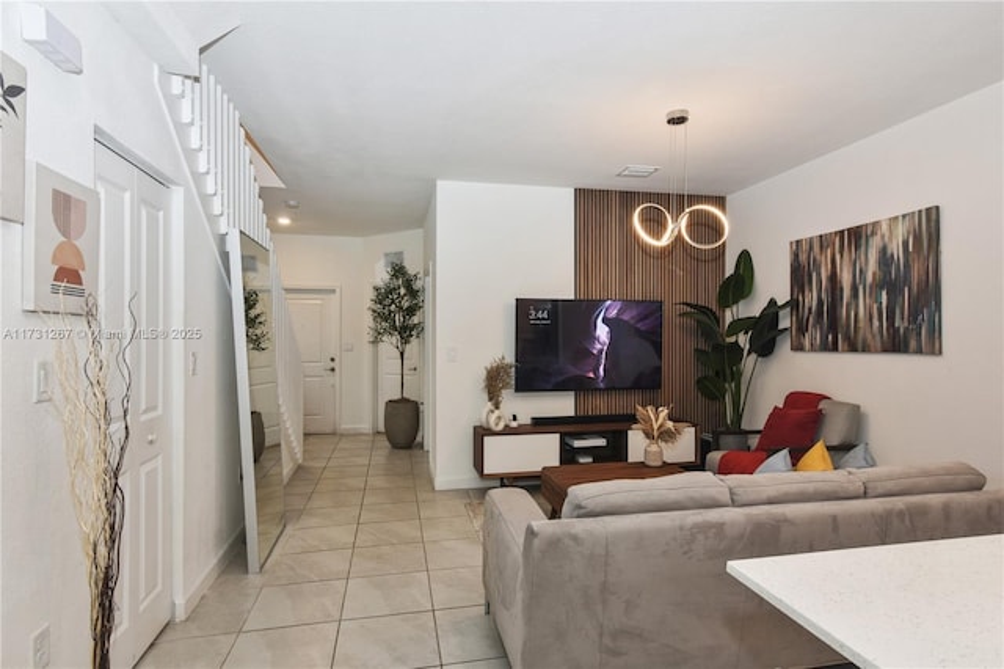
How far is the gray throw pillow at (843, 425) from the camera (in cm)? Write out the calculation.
Opposite edges: (833, 398), (833, 446)
True size ≈ 32.0 cm
Size in pixels = 446 - 398 = 48 px
Focal length ≈ 510 px
Depth = focal length * true size / size in pixels = 510 * 32.0 / 48 = 340.0 cm
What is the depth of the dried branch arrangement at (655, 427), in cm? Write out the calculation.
Opposite edges: (635, 426), (679, 426)
True size ≈ 30.3 cm
Size in pixels = 679 - 635 = 44 px
Depth = focal length * true size / size in pixels = 510 * 30.3 / 44 = 351.2 cm
